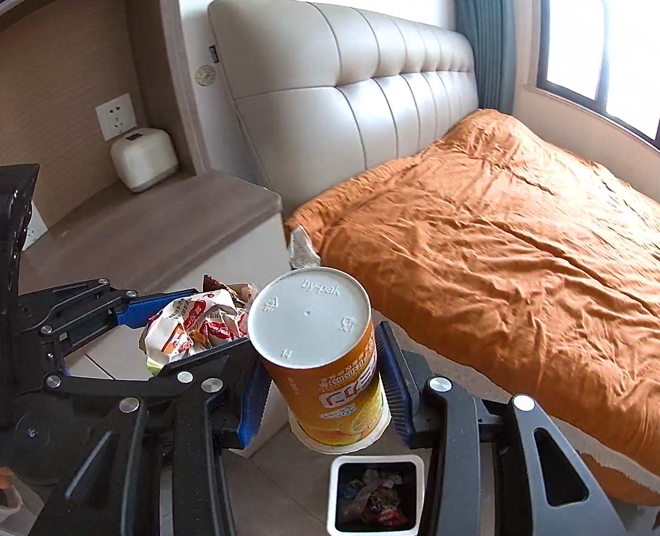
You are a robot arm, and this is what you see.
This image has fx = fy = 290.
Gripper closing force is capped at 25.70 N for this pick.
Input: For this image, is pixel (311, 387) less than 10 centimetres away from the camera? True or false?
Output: True.
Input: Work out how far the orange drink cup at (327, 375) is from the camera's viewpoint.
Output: 8.0 centimetres.
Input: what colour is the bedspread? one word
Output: Orange
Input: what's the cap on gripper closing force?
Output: 25.70 N
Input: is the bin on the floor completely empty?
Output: No, the bin has some rubbish in it.
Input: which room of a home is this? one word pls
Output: Bedroom
